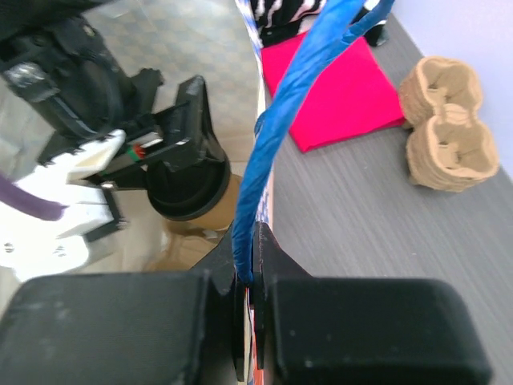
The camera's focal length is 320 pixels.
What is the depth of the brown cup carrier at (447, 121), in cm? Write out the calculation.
Actual size ≈ 22.1 cm
Opposite edges: (438, 56), (457, 191)
Apparent size = √((457 − 438)² + (191 − 56)²) = 136 px
Distance = focal length × actual size ÷ apparent size = 320 × 22.1 ÷ 136 = 52.0 cm
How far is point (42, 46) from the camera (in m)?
0.15
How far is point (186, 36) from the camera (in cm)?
28.3
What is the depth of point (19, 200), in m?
0.12
